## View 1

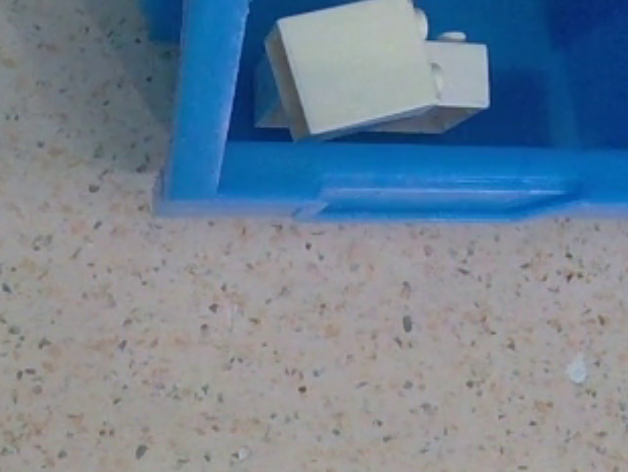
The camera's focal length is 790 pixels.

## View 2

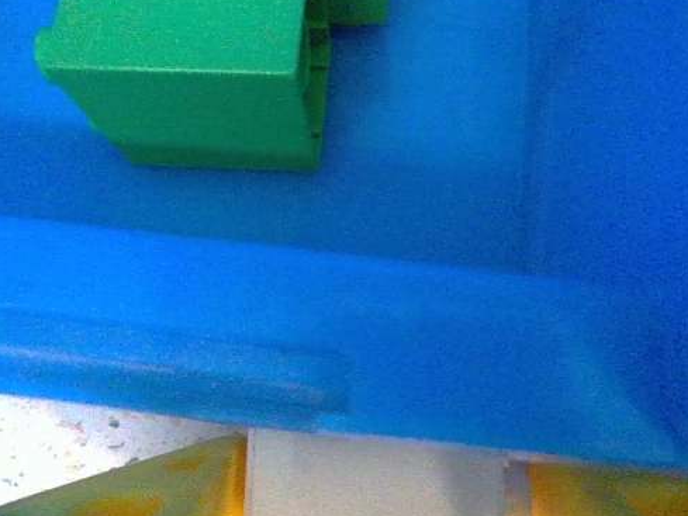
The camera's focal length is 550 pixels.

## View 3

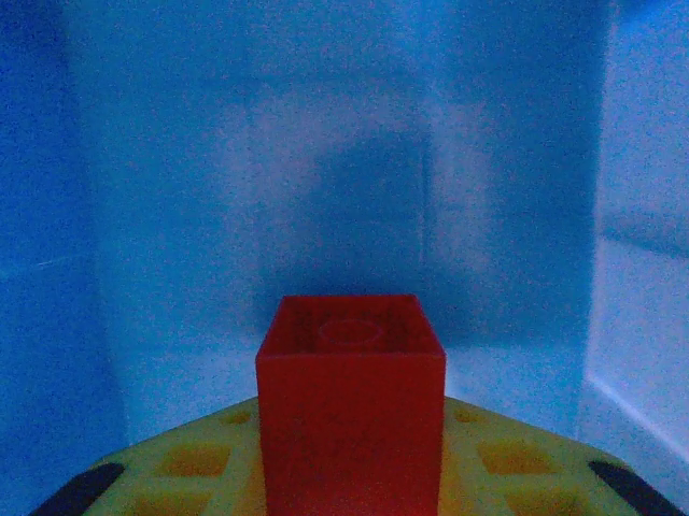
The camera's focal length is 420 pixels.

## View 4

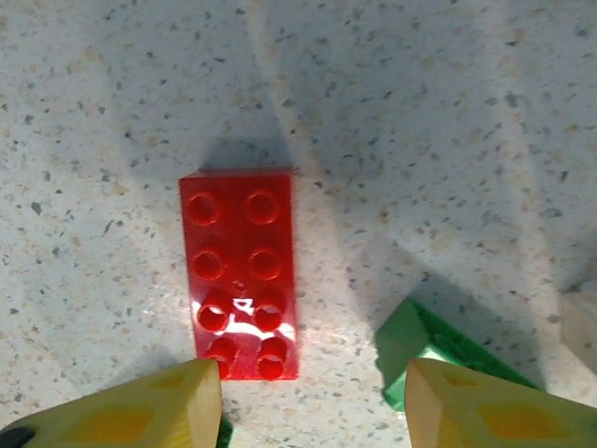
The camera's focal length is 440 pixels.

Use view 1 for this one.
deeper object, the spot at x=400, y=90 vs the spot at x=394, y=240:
spot at x=394, y=240
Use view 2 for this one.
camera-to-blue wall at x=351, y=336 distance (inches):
1.9
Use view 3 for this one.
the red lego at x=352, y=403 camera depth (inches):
2.8
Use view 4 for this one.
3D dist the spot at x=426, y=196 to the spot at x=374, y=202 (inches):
0.6
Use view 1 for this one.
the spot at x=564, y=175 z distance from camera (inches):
8.7
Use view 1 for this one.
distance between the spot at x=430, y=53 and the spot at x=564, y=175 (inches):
2.0
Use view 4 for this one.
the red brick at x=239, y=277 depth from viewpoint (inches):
5.0
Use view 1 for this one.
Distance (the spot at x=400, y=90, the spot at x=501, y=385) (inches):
4.4
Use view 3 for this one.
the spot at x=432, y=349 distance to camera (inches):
2.8
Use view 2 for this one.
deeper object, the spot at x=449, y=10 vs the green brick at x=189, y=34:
spot at x=449, y=10
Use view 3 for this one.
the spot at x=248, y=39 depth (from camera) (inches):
3.8
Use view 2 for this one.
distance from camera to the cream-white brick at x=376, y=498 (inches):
3.0
